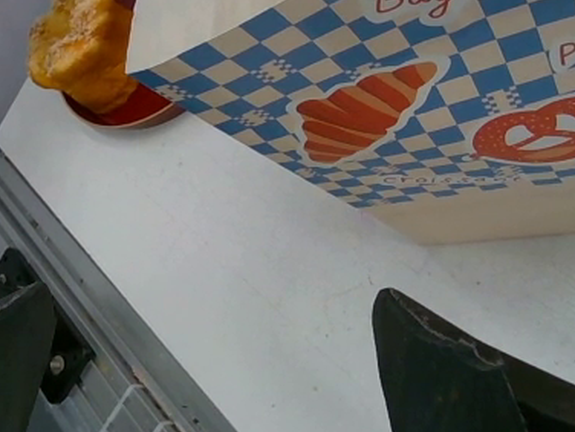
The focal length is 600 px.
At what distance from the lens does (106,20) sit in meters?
0.570

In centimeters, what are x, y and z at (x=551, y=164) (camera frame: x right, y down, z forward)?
(11.3, -2.2, 26.9)

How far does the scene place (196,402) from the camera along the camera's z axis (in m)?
0.485

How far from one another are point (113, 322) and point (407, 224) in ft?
1.047

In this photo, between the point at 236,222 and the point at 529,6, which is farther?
the point at 236,222

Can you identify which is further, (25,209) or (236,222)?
(25,209)

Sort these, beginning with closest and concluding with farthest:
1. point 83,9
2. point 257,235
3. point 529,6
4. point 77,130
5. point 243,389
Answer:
point 529,6, point 243,389, point 257,235, point 83,9, point 77,130

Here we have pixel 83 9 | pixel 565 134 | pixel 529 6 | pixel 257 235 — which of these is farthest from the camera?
pixel 83 9

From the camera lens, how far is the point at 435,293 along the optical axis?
1.331ft

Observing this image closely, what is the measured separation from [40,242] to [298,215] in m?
0.338

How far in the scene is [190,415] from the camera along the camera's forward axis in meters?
0.484

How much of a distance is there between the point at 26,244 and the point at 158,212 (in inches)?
8.21

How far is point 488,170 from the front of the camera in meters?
0.276

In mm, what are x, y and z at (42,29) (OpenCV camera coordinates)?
(-257, -195, 611)

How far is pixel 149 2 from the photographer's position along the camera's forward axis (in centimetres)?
20.1

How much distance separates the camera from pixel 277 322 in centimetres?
46.4

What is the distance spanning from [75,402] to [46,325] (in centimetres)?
47.1

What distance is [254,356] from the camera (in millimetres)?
467

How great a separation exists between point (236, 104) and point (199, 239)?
0.326 metres

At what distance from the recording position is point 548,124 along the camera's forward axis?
23.4 cm

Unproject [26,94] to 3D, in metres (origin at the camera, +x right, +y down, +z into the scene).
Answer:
(-0.336, -0.157, 0.748)

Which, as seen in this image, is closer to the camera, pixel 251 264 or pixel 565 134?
pixel 565 134

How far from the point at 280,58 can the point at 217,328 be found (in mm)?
339
